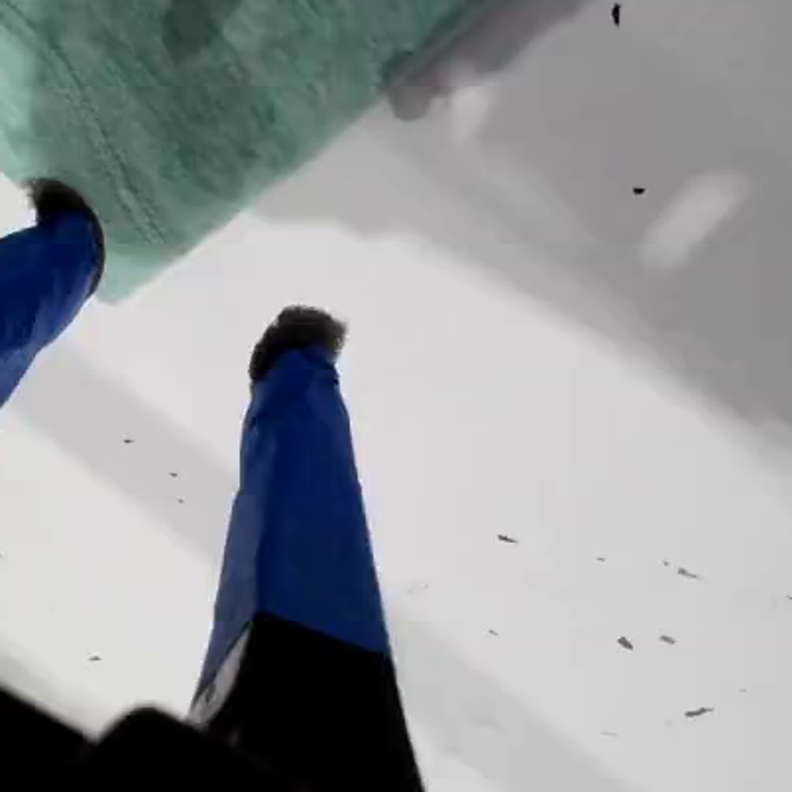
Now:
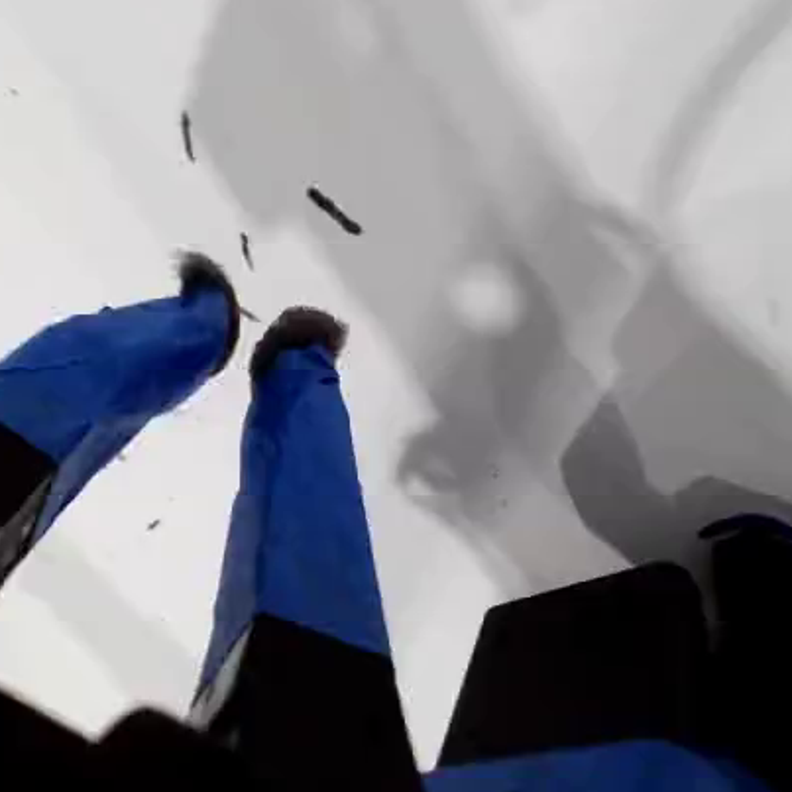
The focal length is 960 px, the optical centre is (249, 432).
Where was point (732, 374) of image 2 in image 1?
out of view
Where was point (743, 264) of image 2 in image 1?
out of view
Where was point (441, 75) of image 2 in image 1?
out of view
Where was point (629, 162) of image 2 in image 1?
out of view
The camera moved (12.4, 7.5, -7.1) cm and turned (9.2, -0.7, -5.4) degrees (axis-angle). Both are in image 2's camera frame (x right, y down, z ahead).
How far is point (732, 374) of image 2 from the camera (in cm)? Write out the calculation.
Match in image 1: out of view, so can't triangulate
Estimated depth ≈ 19.1 cm
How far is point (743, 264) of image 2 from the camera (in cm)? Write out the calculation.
Match in image 1: out of view, so can't triangulate
Estimated depth ≈ 18.1 cm
